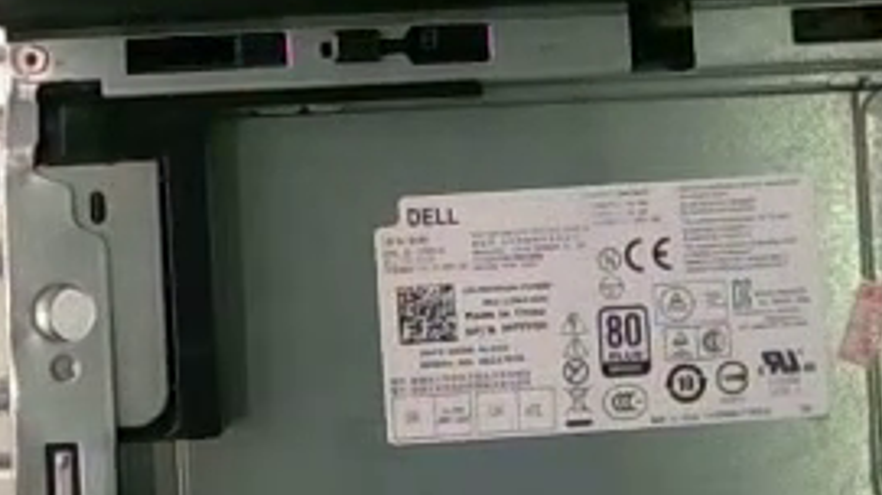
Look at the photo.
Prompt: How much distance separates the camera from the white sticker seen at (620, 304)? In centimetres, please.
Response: 22.3 cm

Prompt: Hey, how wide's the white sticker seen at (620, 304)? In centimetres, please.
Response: 4.2 cm

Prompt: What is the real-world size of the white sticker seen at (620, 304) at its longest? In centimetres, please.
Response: 7.7 cm

